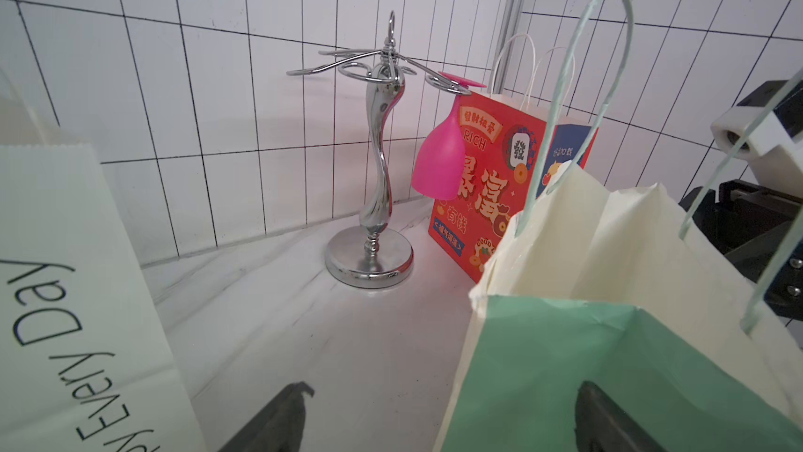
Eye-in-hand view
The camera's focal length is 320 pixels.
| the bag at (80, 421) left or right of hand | left |
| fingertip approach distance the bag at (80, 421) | 0.034 metres |
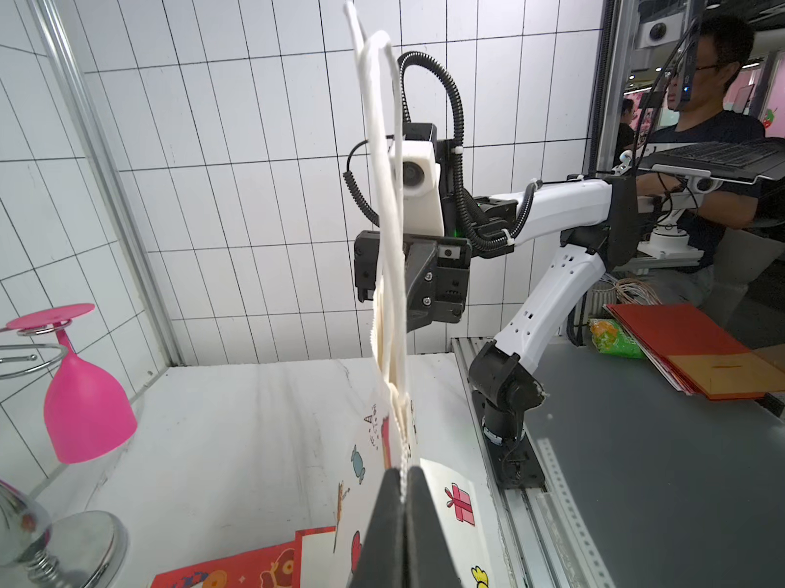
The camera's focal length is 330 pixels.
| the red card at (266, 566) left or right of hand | left |
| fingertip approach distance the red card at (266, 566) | 0.122 metres |
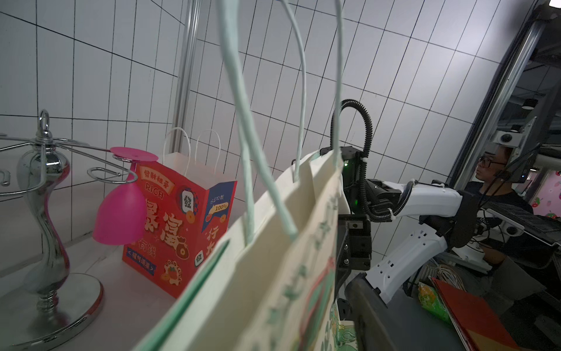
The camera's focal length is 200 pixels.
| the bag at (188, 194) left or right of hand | left |
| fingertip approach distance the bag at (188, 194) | 0.281 metres |
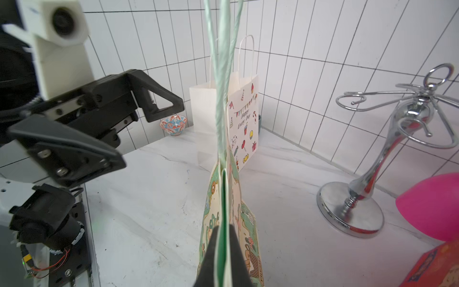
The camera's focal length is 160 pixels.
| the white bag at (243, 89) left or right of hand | right |
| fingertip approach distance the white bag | 0.316 metres |
